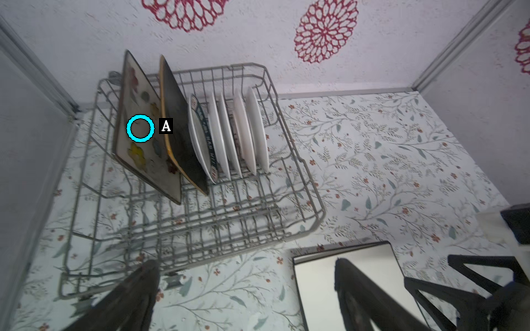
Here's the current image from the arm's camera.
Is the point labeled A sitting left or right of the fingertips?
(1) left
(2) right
1
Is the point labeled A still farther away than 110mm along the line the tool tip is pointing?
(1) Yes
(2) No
1
